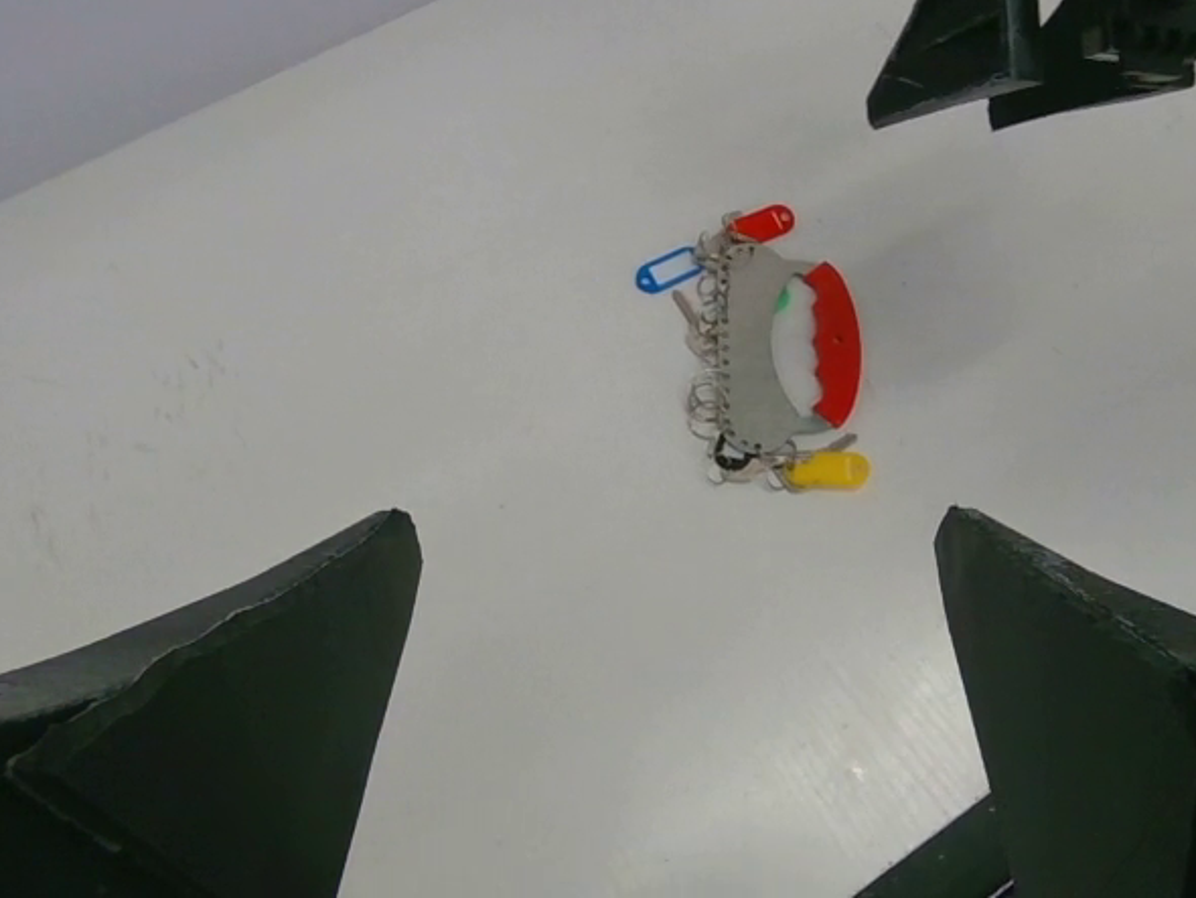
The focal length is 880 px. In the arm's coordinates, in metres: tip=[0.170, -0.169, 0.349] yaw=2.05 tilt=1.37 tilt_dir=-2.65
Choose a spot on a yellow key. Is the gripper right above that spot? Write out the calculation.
Yellow key: pixel (834, 471)
Spot straight below the gripper: (735, 766)
Error right in the image: about 0.059 m
Error up in the image: about 0.157 m
Image right, in the arm's axes = (cos(yaw), sin(yaw)) = (cos(2.05), sin(2.05)) = (-0.461, 0.887)
Image up, in the arm's axes = (-sin(yaw), cos(yaw)) = (-0.887, -0.461)
Move = error right * image right + error up * image up = 0.059 * (-0.461, 0.887) + 0.157 * (-0.887, -0.461) = (-0.166, -0.020) m
Target = tip + move = (0.170, -0.169) + (-0.166, -0.020) = (0.004, -0.189) m
Distance to move = sqrt((-0.166)^2 + (-0.020)^2) = 0.167 m
Lined up (within 0.02 m)? 0.167 >= 0.02, so no
